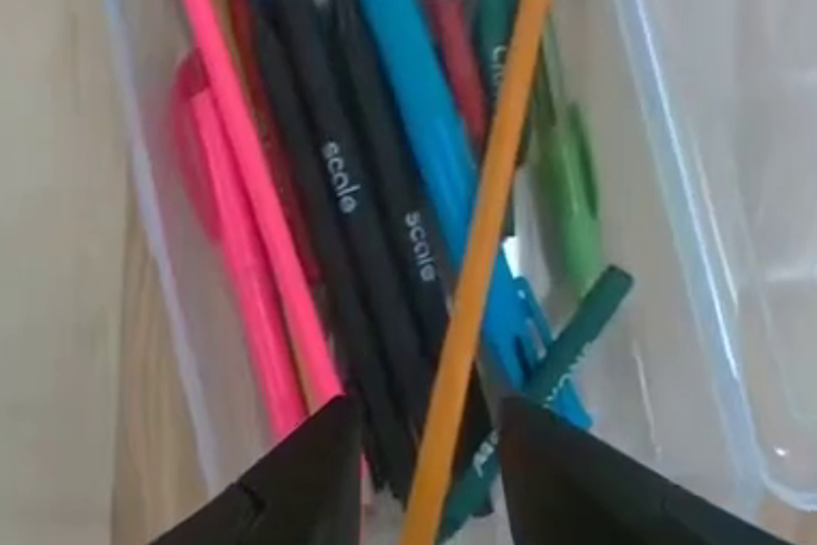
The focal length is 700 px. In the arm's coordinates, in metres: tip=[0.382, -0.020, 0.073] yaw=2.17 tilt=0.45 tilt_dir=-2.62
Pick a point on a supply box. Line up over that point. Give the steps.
Supply box: at (170, 234)
Spot straight below the gripper: (399, 400)
Gap right in the image ≈ -0.062 m
Gap up in the image ≈ 0.045 m
Image right, in the arm's axes = (cos(yaw), sin(yaw)) = (cos(2.17), sin(2.17)) = (-0.564, 0.826)
Image up, in the arm's axes = (-sin(yaw), cos(yaw)) = (-0.826, -0.564)
Move = gap right × image right + gap up × image up = -0.062 × (-0.564, 0.826) + 0.045 × (-0.826, -0.564) = (-0.002, -0.077) m
Goal = tip + move = (0.382, -0.020) + (-0.002, -0.077) = (0.380, -0.097) m
Length of the move = √((-0.002)² + (-0.077)²) = 0.077 m
Lined up before the move (within 0.02 m)? 0.077 ≥ 0.02, so no
